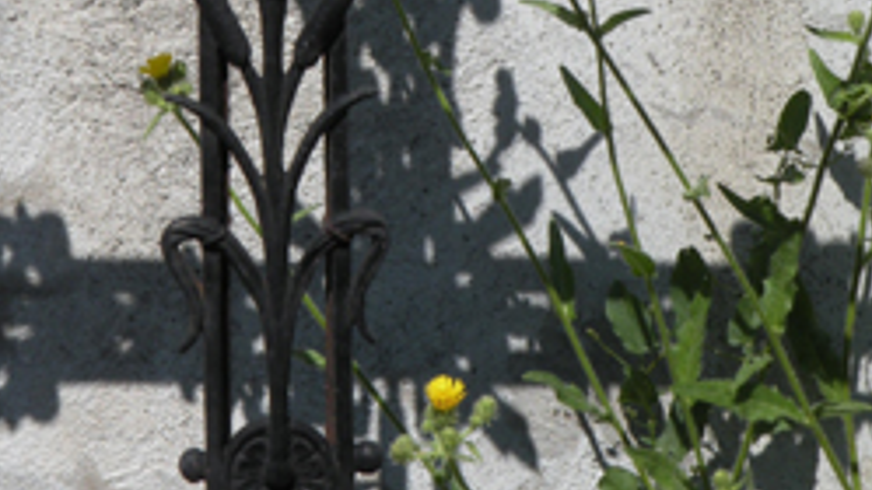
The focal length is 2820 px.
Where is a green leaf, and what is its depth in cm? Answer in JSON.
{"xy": [691, 316], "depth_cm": 138.3}
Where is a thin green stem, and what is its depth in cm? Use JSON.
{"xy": [688, 414], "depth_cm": 135.3}
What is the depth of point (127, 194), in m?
1.457
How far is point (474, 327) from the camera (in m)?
1.465
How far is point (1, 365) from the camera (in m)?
1.454
